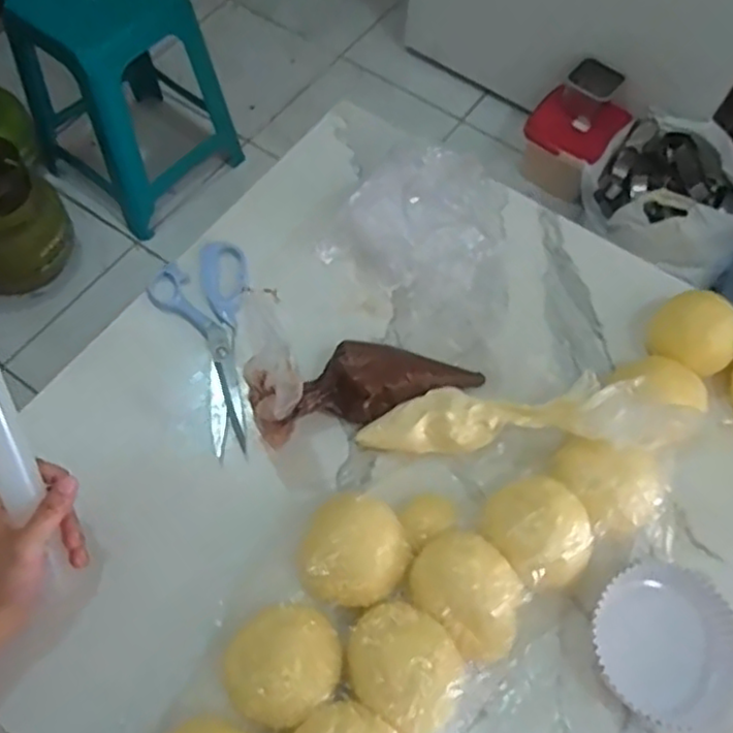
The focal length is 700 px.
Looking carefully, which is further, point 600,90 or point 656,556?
point 600,90

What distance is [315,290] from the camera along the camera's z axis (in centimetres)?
59.9

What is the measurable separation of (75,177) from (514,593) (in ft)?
4.977

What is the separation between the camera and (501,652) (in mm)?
464

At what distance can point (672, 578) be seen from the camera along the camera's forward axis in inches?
19.41

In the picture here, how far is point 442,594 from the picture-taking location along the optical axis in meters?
0.457

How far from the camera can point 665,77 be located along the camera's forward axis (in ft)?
4.812

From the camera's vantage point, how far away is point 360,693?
0.436 m

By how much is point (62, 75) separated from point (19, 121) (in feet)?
0.726

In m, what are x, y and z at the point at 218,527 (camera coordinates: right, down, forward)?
(-0.113, 0.122, 0.529)

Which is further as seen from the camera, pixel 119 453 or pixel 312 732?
pixel 119 453

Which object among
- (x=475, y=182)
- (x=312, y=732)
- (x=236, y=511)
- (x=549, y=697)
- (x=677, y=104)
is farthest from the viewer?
(x=677, y=104)

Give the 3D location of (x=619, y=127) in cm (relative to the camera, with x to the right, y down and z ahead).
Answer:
(55.5, -52.4, 152.3)

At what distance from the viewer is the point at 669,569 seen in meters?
0.497

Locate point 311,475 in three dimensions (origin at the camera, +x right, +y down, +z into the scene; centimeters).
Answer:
(-4.3, 8.4, 53.8)

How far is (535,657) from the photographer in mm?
487

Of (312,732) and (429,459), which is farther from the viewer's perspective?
(429,459)

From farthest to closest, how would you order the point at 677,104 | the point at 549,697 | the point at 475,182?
the point at 677,104, the point at 475,182, the point at 549,697

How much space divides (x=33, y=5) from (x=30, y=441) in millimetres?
1102

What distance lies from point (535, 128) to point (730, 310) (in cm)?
116.0

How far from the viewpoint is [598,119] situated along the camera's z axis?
1547mm

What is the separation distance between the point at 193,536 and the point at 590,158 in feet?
4.465

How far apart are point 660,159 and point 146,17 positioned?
43.07 inches
